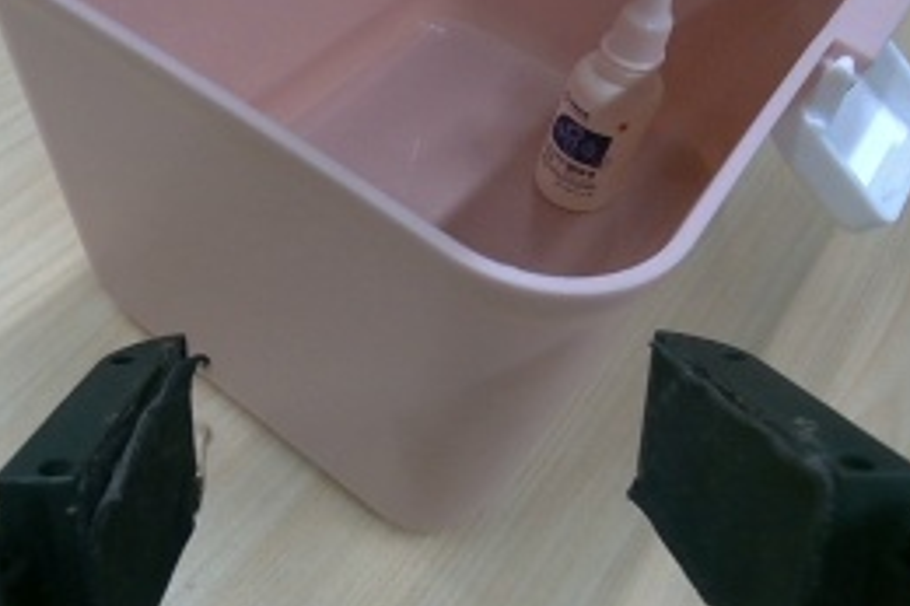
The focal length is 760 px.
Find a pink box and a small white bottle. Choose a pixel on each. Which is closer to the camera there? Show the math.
Pink box: pixel (292, 64), depth ≈ 29.1 cm
Small white bottle: pixel (614, 92), depth ≈ 24.7 cm
Compare the depths: 24.7 < 29.1
Closer: small white bottle
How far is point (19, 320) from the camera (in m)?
0.24
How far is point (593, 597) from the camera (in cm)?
21.0
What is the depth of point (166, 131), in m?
0.14
